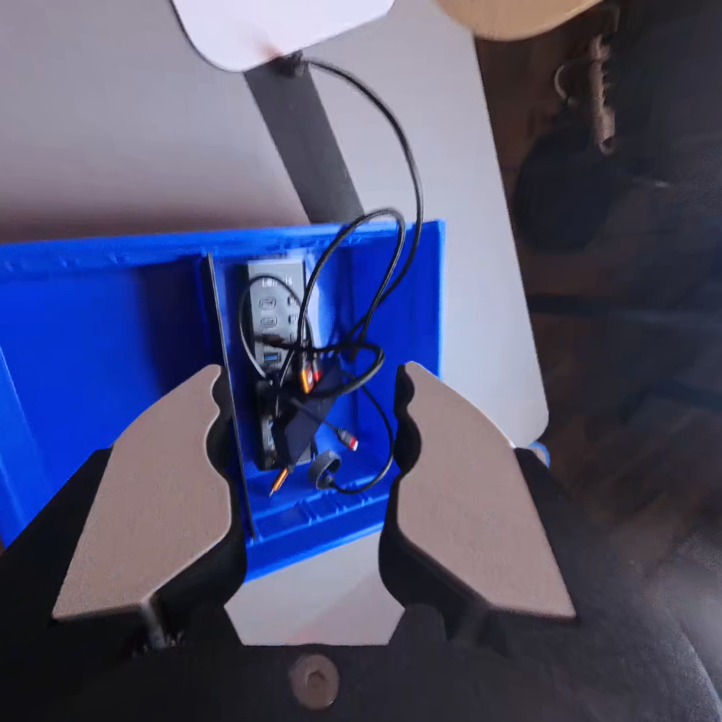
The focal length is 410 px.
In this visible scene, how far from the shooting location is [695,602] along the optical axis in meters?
2.549

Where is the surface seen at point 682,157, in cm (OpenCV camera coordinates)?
(107.0, -67.6, 160.6)

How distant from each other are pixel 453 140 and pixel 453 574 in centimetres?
39.0

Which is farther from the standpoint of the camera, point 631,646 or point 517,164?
point 517,164

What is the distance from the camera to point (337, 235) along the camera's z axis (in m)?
0.241

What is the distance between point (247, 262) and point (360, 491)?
19.5 centimetres

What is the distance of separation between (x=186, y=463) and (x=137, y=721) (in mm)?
47

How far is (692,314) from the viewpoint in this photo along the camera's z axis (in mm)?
428

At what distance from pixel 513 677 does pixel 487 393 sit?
0.439 m

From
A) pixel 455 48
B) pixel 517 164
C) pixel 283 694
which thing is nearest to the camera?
pixel 283 694

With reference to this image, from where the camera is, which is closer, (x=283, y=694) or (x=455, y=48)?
(x=283, y=694)

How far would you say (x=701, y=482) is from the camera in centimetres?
256.8

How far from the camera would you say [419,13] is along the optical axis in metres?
0.341

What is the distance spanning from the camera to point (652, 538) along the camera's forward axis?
246.1cm

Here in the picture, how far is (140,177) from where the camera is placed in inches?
10.52

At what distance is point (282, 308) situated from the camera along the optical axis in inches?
12.15

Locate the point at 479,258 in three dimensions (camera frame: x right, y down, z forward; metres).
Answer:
(0.109, -0.096, 0.425)
